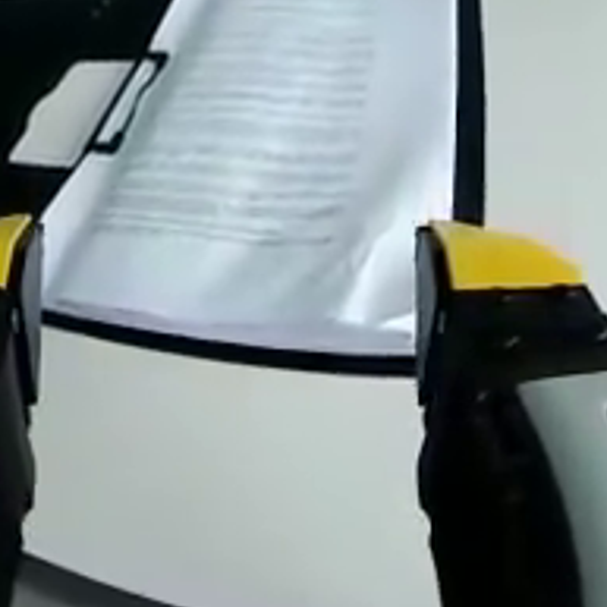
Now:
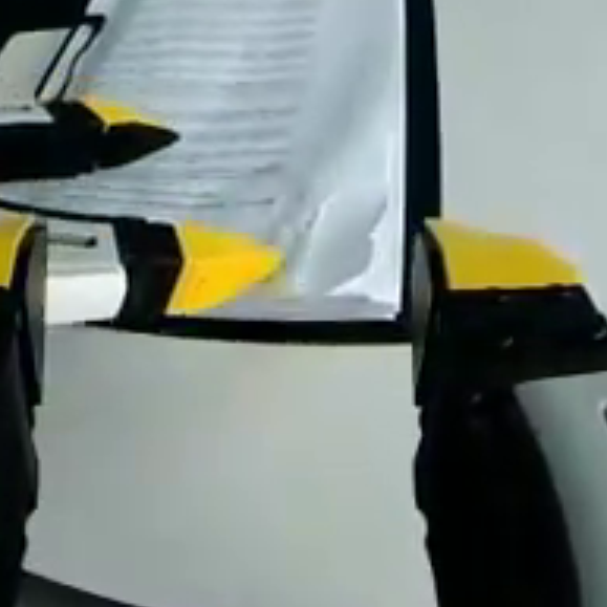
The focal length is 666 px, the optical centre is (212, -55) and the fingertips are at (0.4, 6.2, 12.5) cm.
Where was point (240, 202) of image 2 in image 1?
[299, 241]
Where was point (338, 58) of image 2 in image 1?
[392, 108]
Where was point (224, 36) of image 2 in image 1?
[286, 81]
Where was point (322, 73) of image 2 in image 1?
[377, 122]
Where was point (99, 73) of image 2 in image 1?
[163, 110]
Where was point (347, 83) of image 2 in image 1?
[400, 132]
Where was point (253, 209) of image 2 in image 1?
[311, 247]
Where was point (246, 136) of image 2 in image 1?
[306, 179]
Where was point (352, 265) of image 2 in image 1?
[401, 302]
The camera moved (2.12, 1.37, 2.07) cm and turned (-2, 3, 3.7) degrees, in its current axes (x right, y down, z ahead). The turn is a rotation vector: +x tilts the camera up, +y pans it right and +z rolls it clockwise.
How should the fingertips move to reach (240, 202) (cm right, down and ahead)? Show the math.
Match in image 1: (299, 241)
Lens distortion: too large to triangulate
Depth ≈ 26.8 cm
Right of the camera ≈ 1.2 cm
Down from the camera ≈ 10.9 cm
Offset = (right, down, depth) - fingertips = (1.2, 10.9, 26.8) - (0.4, 6.2, 12.5) = (0.8, 4.7, 14.3) cm
Would closing now pinch that exact spot? no
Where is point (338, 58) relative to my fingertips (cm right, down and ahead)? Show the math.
Match in image 1: (392, 108)
Lens distortion: too large to triangulate
Depth ≈ 33.2 cm
Right of the camera = (x - centre x) × depth / focal length = (338 - 212) × 33.2 / 666 = 6.3 cm
Down from the camera = (y - centre y) × depth / focal length = (58 - (-55)) × 33.2 / 666 = 5.6 cm
Offset = (right, down, depth) - fingertips = (6.3, 5.6, 33.2) - (0.4, 6.2, 12.5) = (5.9, -0.6, 20.7) cm
Would closing now pinch that exact spot? no
